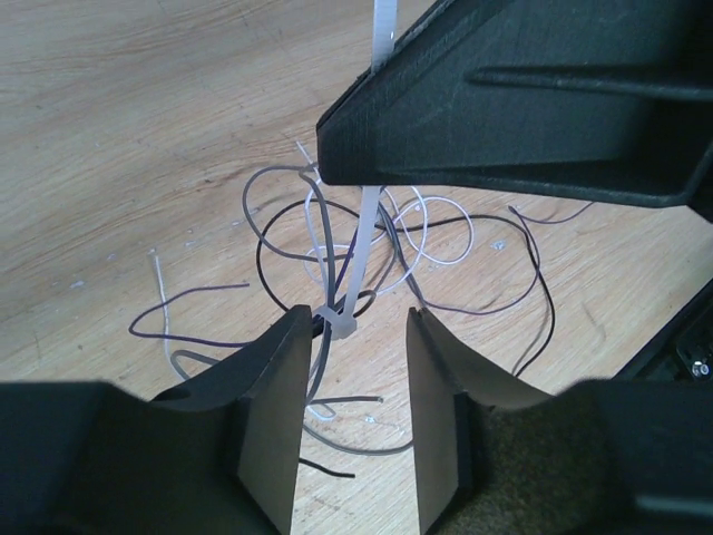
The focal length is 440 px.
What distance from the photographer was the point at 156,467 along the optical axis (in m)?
0.045

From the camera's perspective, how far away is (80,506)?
0.033 meters

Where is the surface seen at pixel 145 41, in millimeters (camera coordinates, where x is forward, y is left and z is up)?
(340, 167, 179)

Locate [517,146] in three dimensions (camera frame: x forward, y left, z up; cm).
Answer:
(9.8, -3.6, 2.8)

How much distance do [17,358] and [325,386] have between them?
20.6cm

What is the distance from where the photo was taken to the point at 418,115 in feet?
0.302

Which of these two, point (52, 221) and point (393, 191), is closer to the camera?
point (52, 221)

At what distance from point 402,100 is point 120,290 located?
281 mm

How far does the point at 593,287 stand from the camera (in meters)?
0.428

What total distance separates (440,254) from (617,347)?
0.207 m

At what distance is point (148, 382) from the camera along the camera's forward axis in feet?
0.981

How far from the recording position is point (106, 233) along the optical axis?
1.009 ft

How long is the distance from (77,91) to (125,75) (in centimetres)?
3.6

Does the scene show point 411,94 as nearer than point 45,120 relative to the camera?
Yes

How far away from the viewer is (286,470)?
100 mm

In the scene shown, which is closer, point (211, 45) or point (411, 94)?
point (411, 94)

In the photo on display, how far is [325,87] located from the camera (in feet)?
1.249
